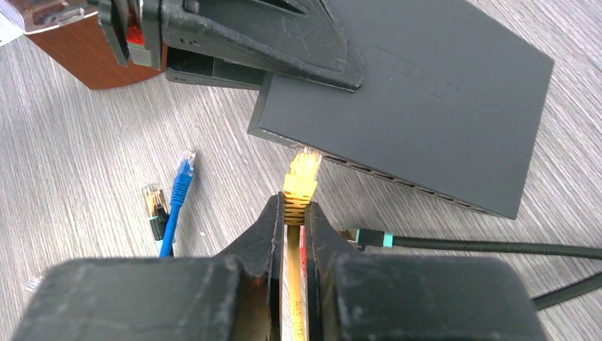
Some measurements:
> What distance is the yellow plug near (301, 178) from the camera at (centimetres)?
Around 13.9 centimetres.
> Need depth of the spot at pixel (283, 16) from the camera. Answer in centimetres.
Around 11.5 centimetres.
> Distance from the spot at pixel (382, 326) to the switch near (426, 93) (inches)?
Around 5.6 inches.
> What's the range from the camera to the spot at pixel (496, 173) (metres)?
Around 0.167 metres.
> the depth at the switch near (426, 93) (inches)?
Around 5.9 inches.
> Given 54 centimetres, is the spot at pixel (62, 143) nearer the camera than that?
Yes.
